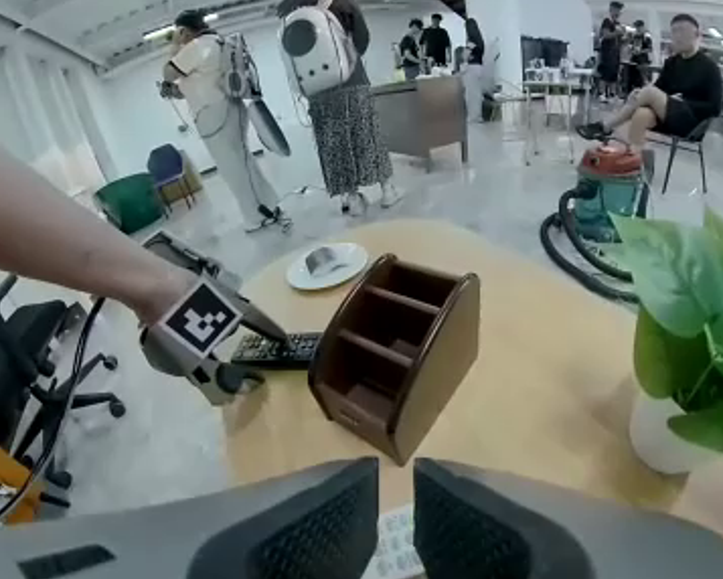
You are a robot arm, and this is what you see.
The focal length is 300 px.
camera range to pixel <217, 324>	10.1 inches.
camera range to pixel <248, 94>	68.9 inches.
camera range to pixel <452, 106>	88.2 inches.
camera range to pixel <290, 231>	81.0 inches.
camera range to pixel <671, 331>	4.4 inches.
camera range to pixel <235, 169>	76.9 inches.
